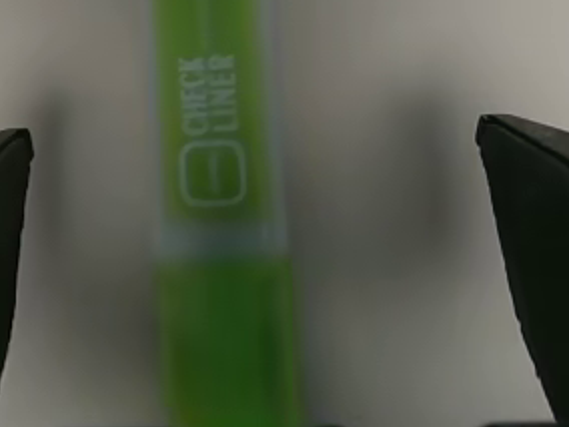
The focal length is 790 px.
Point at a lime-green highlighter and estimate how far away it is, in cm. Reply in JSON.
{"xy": [225, 283], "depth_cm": 14.2}
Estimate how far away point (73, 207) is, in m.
0.15
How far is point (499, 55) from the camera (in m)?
0.15
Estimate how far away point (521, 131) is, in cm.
10.8
